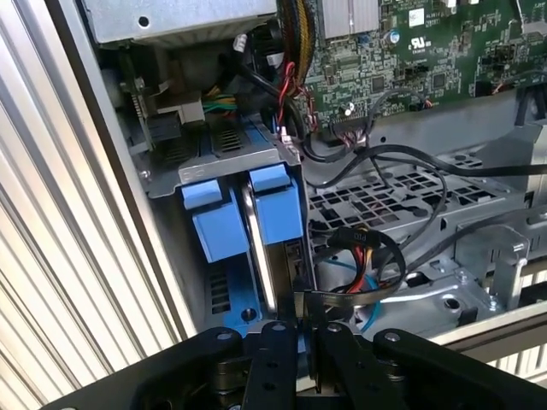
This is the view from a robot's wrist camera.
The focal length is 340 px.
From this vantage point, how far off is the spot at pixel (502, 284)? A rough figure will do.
22 cm
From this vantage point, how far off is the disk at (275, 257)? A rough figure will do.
18 cm
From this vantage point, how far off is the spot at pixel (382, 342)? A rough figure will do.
10 cm
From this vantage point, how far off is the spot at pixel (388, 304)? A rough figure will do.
25 cm
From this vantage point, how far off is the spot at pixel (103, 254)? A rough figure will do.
33 cm
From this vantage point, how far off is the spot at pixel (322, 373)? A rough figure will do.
10 cm
